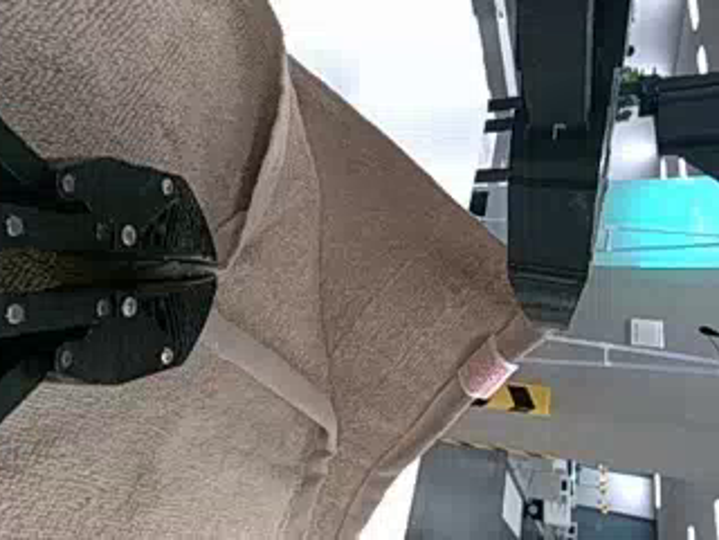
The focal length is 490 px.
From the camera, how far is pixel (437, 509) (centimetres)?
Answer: Approx. 368.3cm.
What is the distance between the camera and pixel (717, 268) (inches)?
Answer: Approx. 78.5in.
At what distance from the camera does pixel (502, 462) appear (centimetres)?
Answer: Approx. 574.8cm.
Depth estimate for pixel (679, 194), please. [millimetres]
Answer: Approx. 2301mm.
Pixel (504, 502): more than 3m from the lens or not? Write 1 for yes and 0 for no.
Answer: 1
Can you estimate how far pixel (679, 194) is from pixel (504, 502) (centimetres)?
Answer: Approx. 493.7cm.
